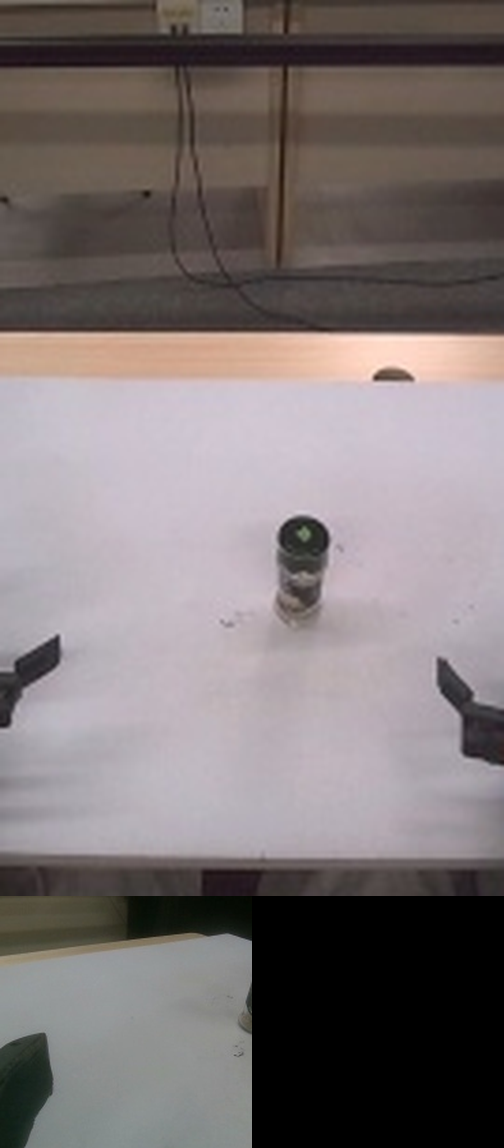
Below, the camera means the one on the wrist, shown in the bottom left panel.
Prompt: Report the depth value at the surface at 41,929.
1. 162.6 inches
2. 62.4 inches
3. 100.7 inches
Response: 2.

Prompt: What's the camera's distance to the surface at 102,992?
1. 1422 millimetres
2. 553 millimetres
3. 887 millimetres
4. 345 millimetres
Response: 4.

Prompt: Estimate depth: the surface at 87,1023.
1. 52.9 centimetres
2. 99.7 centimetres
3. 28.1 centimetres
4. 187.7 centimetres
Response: 3.

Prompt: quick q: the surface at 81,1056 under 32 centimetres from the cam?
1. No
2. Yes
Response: 2.

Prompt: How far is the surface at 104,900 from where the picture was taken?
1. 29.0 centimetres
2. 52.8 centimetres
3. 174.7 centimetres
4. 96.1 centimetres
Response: 3.

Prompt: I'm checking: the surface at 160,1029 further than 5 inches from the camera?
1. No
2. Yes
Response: 2.

